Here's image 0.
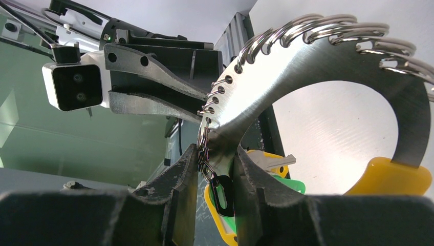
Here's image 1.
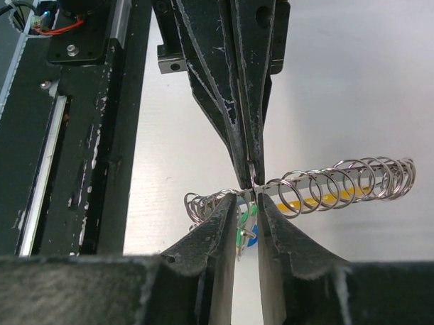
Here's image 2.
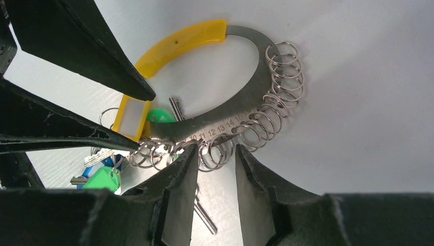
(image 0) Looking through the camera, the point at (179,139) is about 83 centimeters away.
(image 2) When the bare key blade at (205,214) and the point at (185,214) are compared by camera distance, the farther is the bare key blade at (205,214).
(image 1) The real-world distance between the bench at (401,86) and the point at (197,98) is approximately 27 centimeters.
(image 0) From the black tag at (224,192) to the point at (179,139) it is 72 centimeters.
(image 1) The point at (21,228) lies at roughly 32 centimeters from the camera.
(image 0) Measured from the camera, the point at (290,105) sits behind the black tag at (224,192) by 24 centimeters.
